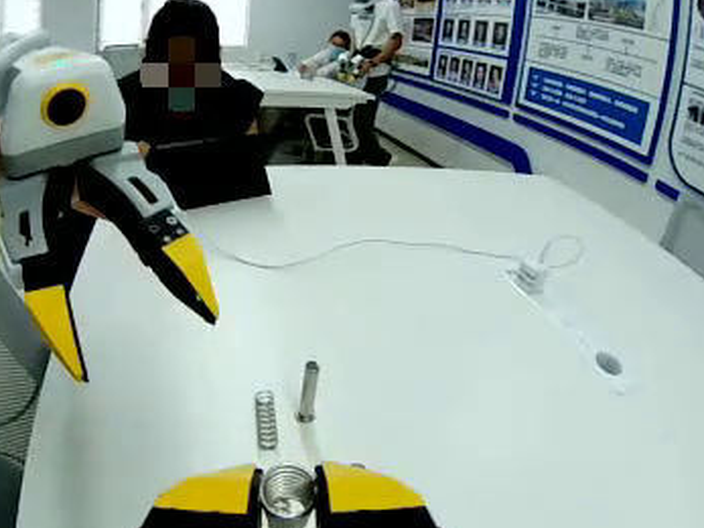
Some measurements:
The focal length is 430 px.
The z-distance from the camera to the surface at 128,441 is 27.3 cm.
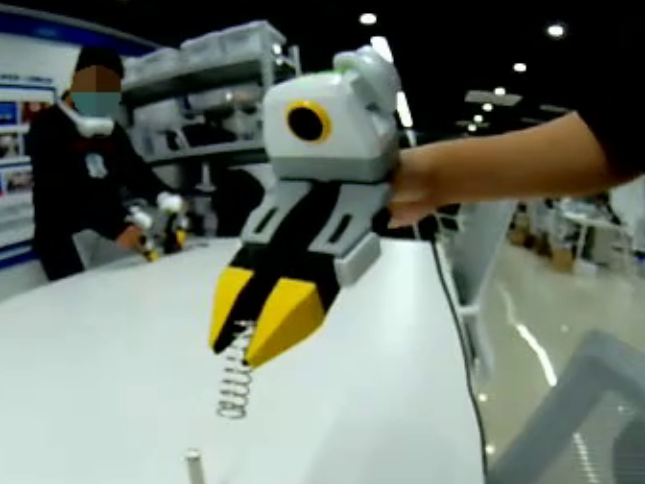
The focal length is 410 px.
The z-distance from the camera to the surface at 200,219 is 236.8 cm.
